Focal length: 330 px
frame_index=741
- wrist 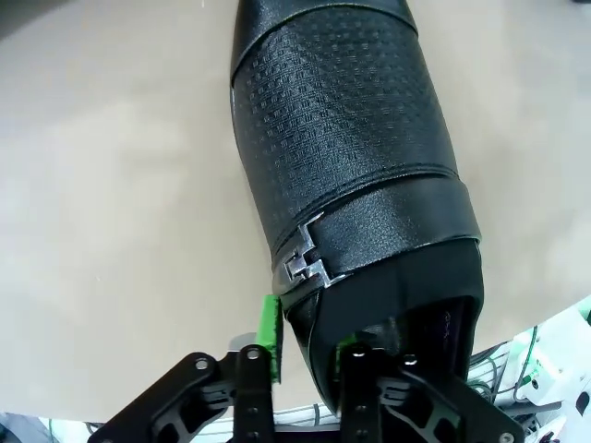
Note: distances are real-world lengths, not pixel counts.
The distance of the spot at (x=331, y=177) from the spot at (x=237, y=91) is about 6.0 cm.
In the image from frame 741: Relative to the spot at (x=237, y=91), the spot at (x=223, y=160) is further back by 3.4 cm.
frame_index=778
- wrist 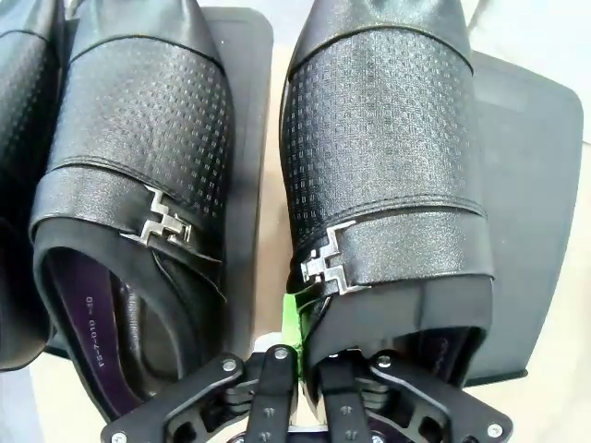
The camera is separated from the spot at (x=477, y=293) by 9.2 cm.
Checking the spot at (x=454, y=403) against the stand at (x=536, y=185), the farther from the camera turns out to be the stand at (x=536, y=185).
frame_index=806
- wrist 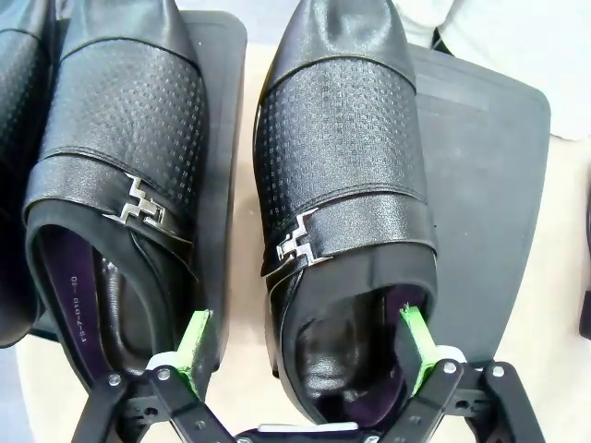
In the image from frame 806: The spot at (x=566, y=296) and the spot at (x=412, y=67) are 40.2 cm apart.
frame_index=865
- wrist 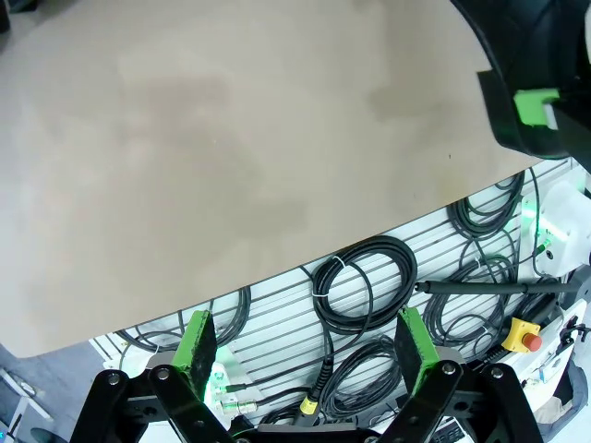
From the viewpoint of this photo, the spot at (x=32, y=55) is 19.3 cm away.
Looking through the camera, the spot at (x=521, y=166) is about 33.0 cm away.
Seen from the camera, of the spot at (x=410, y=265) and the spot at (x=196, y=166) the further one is the spot at (x=410, y=265).
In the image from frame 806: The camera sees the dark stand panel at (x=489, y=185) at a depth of 22.2 cm.
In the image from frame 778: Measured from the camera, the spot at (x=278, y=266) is 20.4 cm away.
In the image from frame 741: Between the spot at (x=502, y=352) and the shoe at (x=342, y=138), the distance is 54.1 cm.
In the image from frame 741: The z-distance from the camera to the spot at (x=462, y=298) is 10.4 cm.
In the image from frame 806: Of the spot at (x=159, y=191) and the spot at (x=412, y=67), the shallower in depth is the spot at (x=159, y=191).
